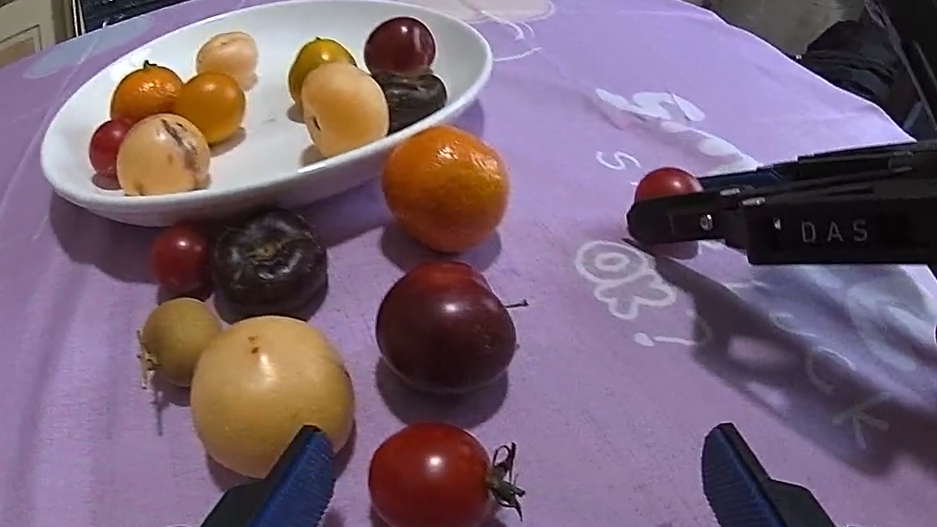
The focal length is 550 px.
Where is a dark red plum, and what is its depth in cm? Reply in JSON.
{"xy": [444, 325], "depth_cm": 14.3}
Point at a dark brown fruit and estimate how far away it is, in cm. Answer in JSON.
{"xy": [269, 263], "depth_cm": 17.0}
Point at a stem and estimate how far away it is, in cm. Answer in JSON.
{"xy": [503, 484], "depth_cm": 12.5}
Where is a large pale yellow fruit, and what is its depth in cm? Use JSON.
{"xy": [271, 394], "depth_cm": 12.1}
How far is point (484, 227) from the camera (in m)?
0.194
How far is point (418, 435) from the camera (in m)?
0.127
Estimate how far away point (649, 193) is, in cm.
21.8
